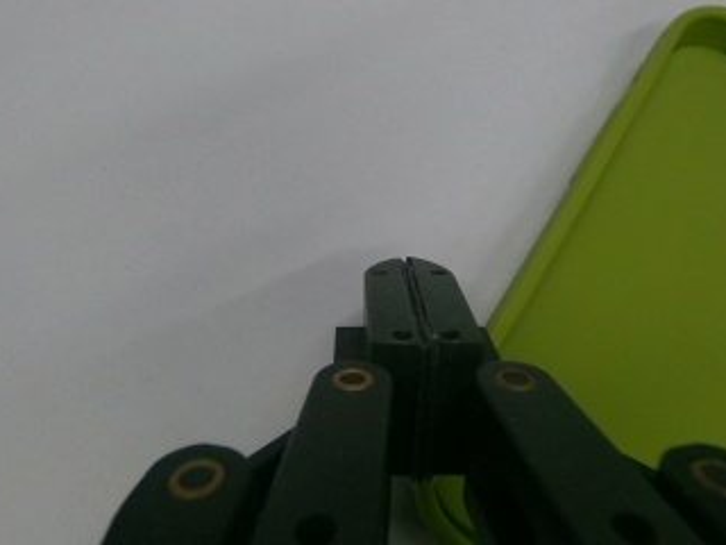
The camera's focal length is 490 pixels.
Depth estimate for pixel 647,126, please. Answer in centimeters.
Around 12.8 cm.
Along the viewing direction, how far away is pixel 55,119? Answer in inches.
Pixel 55,119 sits about 5.2 in away.
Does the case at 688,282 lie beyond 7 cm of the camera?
Yes.
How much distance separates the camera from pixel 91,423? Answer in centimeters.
It's about 10.4 cm away.
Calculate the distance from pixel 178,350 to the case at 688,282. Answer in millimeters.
It's about 115 mm.
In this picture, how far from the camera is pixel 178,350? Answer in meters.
The camera is 0.110 m from pixel 178,350.
